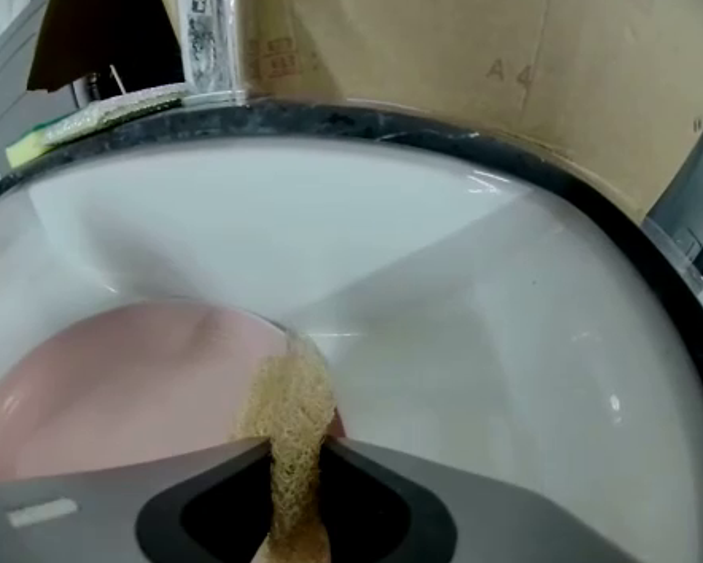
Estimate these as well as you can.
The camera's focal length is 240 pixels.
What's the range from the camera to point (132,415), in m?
Looks like 0.107 metres.

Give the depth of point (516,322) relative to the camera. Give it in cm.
Point (516,322) sits about 11.5 centimetres away.

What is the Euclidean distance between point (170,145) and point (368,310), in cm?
It comes to 15.8 centimetres.

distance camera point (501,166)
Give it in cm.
Close to 10.5 centimetres.

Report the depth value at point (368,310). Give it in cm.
I'd say 16.2 centimetres.

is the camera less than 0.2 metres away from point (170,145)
Yes

